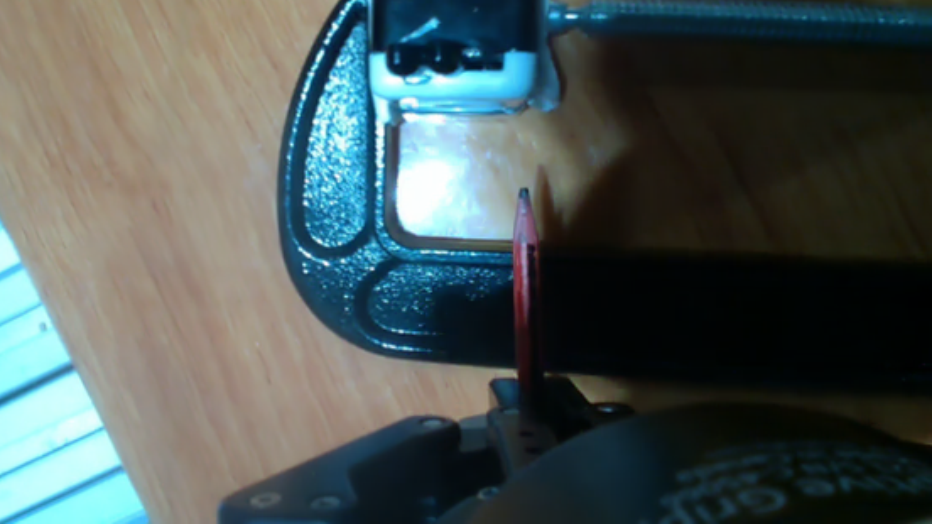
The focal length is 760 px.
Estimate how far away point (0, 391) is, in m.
0.32
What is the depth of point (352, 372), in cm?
29.9
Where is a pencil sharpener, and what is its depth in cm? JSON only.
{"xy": [461, 61], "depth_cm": 20.0}
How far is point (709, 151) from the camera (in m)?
0.28
